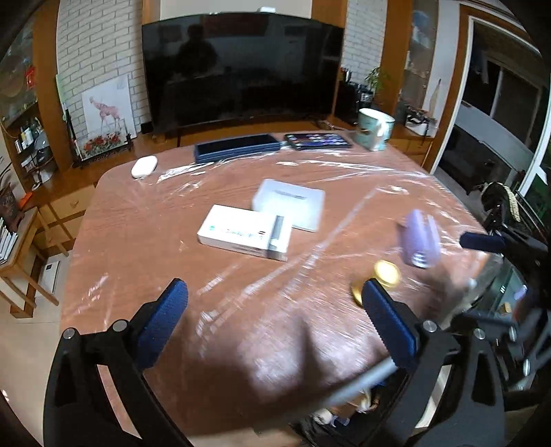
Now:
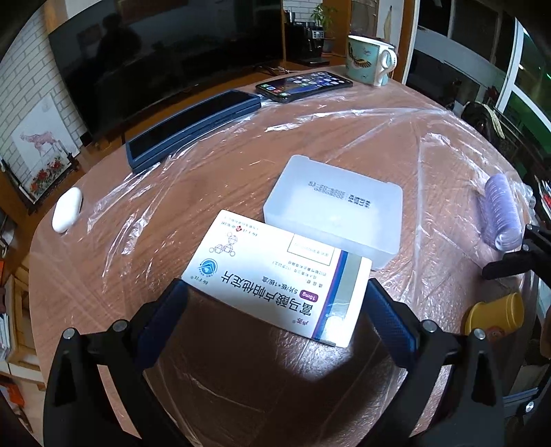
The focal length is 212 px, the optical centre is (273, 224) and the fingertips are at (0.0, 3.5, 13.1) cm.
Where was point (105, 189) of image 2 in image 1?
[175, 164]
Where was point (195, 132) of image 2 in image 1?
[237, 153]
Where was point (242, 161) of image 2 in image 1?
[258, 174]
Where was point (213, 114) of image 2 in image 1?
[250, 146]
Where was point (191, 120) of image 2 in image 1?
[236, 145]
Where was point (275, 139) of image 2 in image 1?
[280, 168]
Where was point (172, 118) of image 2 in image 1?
[226, 140]
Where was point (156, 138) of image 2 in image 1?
[214, 148]
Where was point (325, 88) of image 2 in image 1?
[329, 145]
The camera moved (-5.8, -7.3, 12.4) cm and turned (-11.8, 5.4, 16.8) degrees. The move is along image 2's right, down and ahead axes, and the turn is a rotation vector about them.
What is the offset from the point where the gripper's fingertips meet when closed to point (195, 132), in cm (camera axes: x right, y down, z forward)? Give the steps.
In image 1: (237, 153)
Lens distortion: too large to triangulate
Depth ≈ 18.8 cm
Right of the camera ≈ -7.8 cm
Down from the camera ≈ -9.3 cm
From the fingertips = (right, down, depth) - fingertips = (-7.8, -9.3, 18.8) - (0.0, 3.5, 13.1) = (-7.8, -12.8, 5.7) cm
Is that point where the fingertips would close? no
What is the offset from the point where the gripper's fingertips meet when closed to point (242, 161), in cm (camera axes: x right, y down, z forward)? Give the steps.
In image 1: (258, 174)
Lens distortion: small
With the camera's turn undone = (258, 174) rotated by (11.8, -5.4, -16.8) degrees = (214, 135)
Disparity in x = 214 - 242 = -28 px
Pixels from centre = 214 - 273 = -59 px
Depth = (focal length × move right - pixels from centre × move ahead) / disparity = (212 × (-5.8) - (-59) × 12.4) / (-28) = (-1229.6 - (-731.6)) / (-28) = -498 / (-28) = 17.8 cm
Right of the camera ≈ -2.6 cm
Down from the camera ≈ -5.5 cm
From the fingertips = (right, down, depth) - fingertips = (-2.6, -5.5, 17.8) - (0.0, 3.5, 13.1) = (-2.6, -9.0, 4.7) cm
Is that point where the fingertips would close? no
